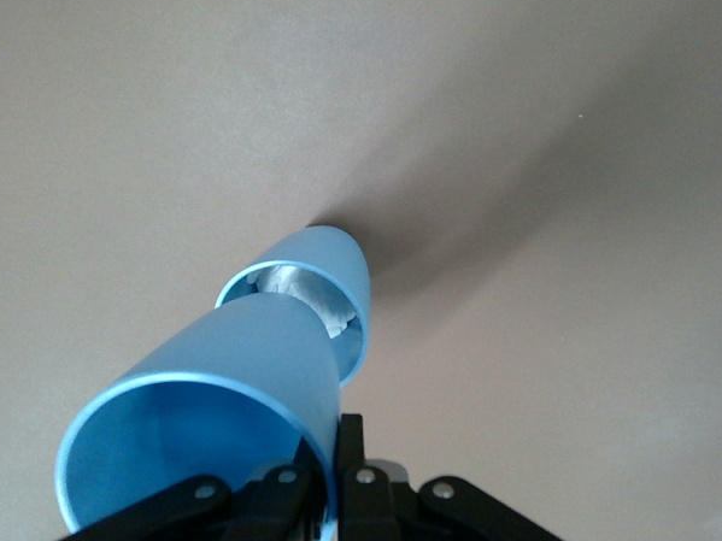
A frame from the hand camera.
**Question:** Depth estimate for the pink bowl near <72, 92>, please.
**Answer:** not visible

**Question:** Please give distance of the surface at <141, 341> from the surface at <217, 21>.
**Answer:** 9.7 in

**Question:** Compared with the grey-blue cup near <329, 265>, is the surface at <119, 3> closer to the camera?
**Answer:** no

**Question:** Locate the held cup and estimate the distance from the camera (inches).
**Answer:** <210, 404>, 7.6 in

